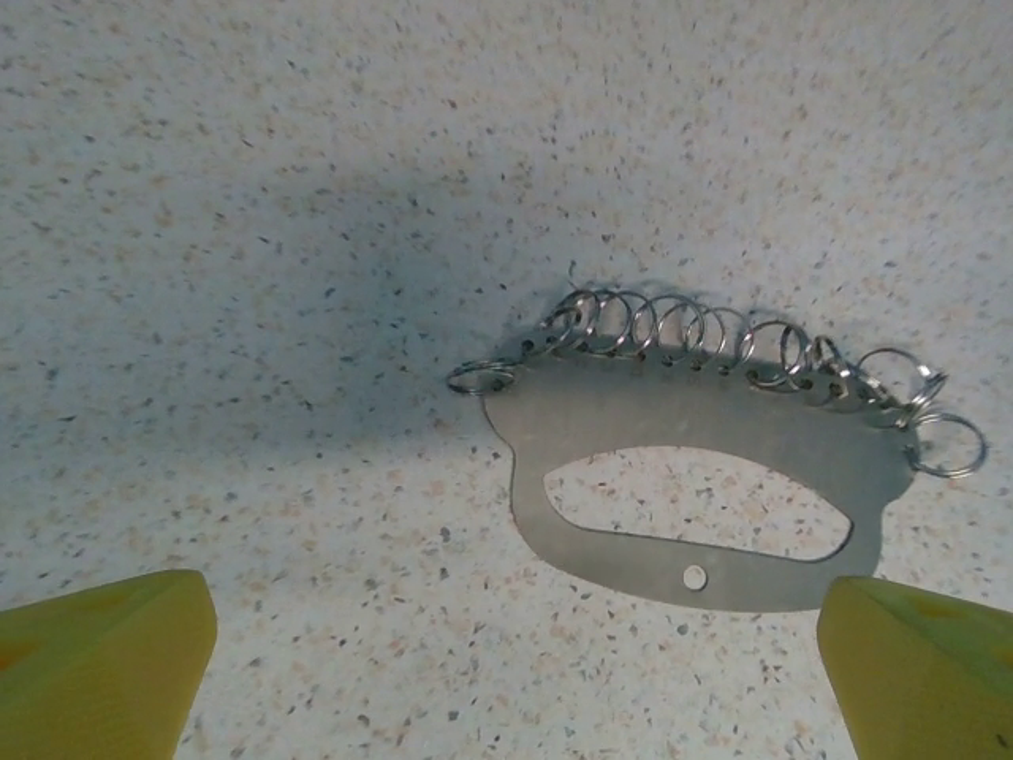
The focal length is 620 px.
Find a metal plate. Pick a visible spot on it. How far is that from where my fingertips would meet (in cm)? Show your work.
Where the fingertips would meet: at (514, 605), depth ≈ 9.3 cm
Metal plate: at (575, 407), depth ≈ 20.9 cm
Ahead = object depth - fingertip depth = 20.9 - 9.3 = 11.6 cm
Right of the fingertips ≈ 2.2 cm
Down from the fingertips ≈ -2.5 cm
Straight-line distance = √(ahead² + right² + down²) = √(11.6² + 2.2² + (-2.5)²) = 12.1 cm
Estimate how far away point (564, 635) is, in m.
0.19
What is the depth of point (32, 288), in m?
0.21
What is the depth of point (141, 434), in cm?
19.5
